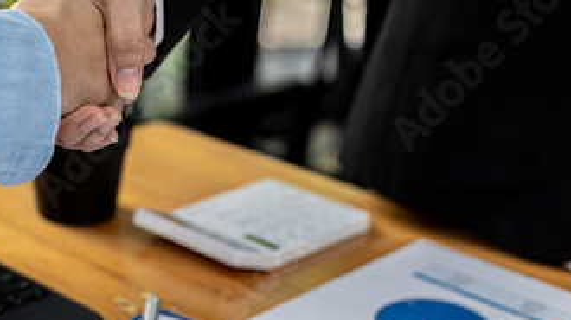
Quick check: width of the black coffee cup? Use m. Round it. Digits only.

0.1

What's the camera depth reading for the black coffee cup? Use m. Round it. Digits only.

1.3

